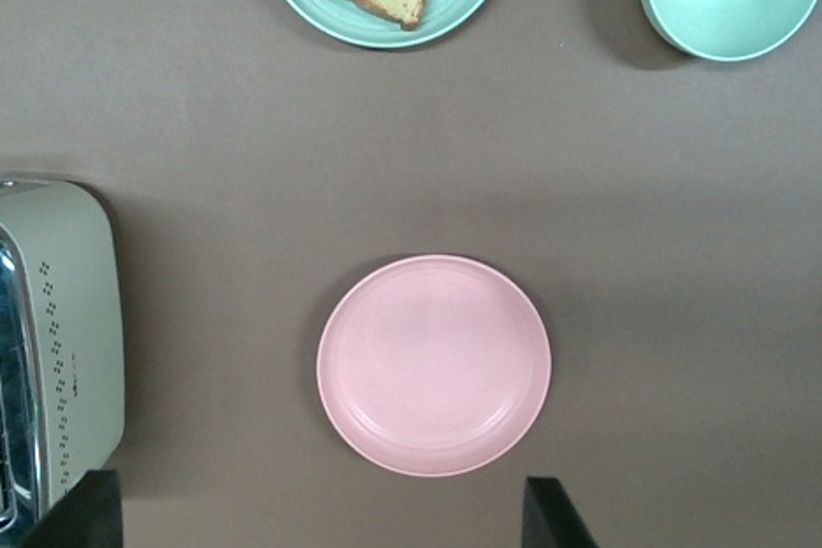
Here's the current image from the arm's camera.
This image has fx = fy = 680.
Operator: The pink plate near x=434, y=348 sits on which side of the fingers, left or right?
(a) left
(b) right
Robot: b
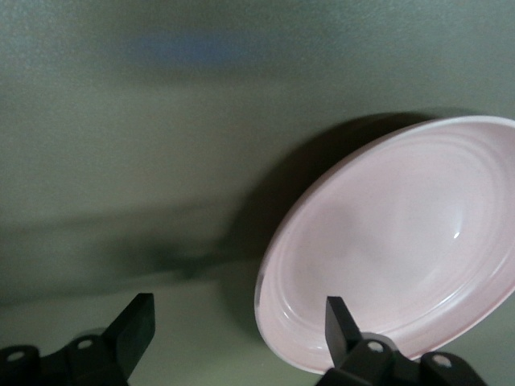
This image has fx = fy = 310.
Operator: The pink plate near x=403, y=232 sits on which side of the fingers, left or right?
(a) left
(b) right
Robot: b
